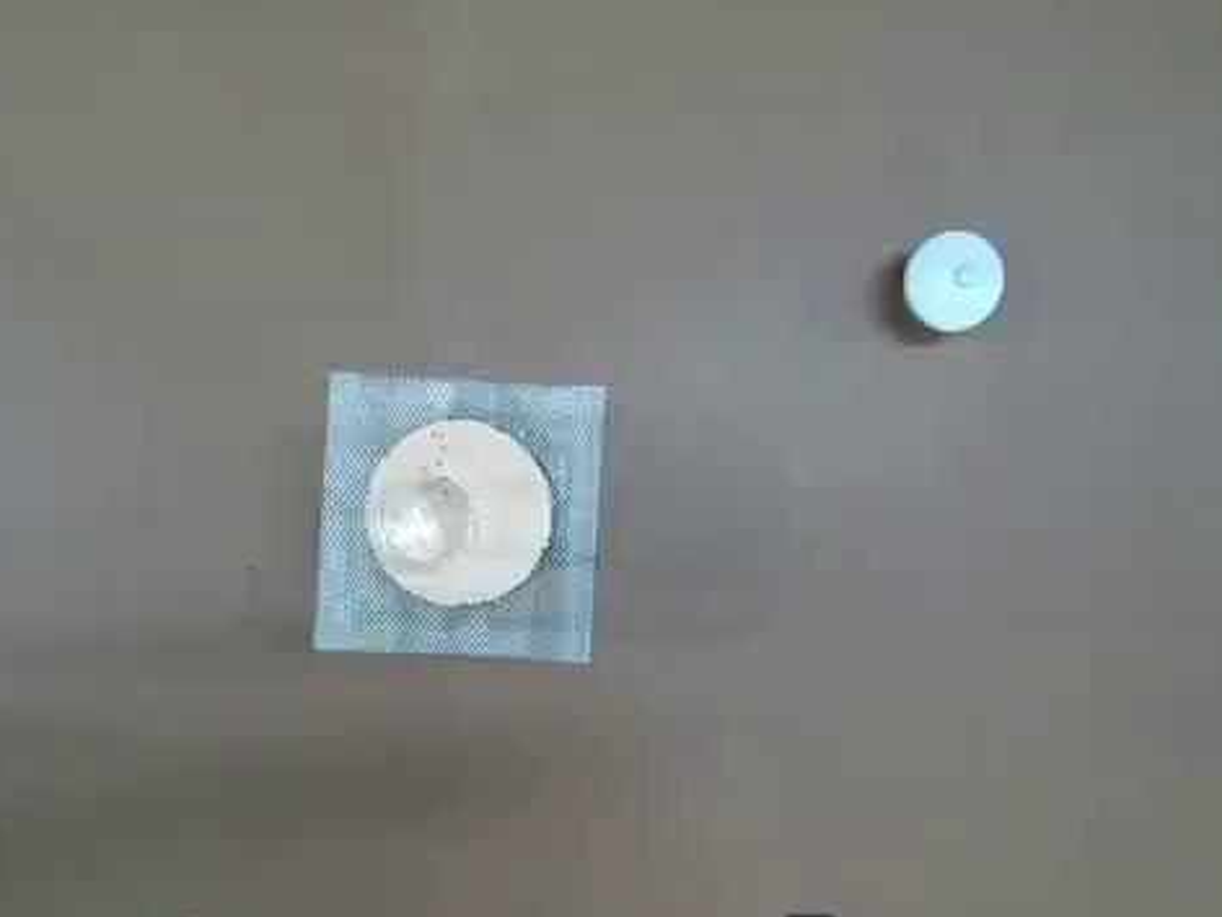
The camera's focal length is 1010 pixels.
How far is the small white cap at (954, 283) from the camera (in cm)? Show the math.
True span ≈ 5.1 cm
Endpoints: (954, 231), (954, 330)
Span in the image = 330 - 231 = 99 px
Distance = focal length * true span / span in the image = 1010 * 5.1 / 99 = 52.0 cm
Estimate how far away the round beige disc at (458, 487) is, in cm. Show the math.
True span ≈ 8.2 cm
Endpoints: (458, 420), (458, 604)
Span in the image = 604 - 420 = 184 px
Distance = focal length * true span / span in the image = 1010 * 8.2 / 184 = 45.0 cm
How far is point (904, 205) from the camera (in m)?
0.556
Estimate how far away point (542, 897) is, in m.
0.594
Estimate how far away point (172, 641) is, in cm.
59.2
